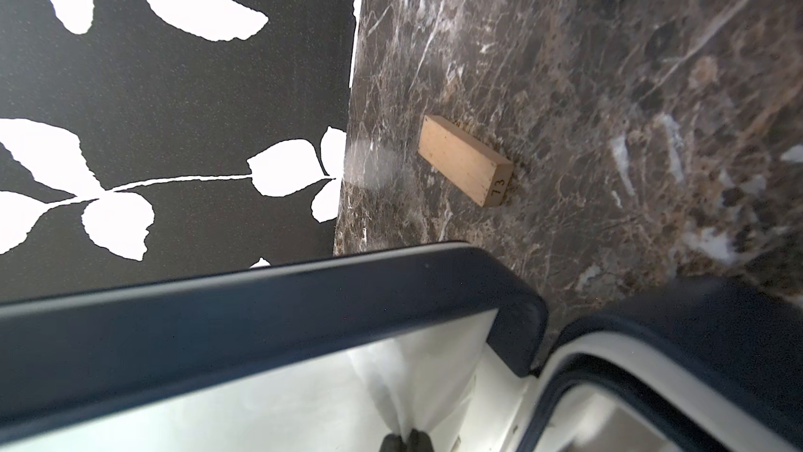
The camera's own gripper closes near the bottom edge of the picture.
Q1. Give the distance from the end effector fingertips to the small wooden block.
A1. 13.9 cm away.

